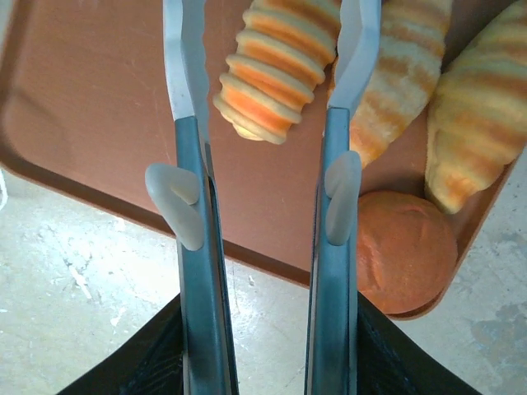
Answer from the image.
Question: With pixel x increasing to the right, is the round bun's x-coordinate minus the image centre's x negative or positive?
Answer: positive

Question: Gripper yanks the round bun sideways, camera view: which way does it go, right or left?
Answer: left

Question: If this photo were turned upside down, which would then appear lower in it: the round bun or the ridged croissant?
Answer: the ridged croissant

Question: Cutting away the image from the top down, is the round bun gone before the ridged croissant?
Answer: no

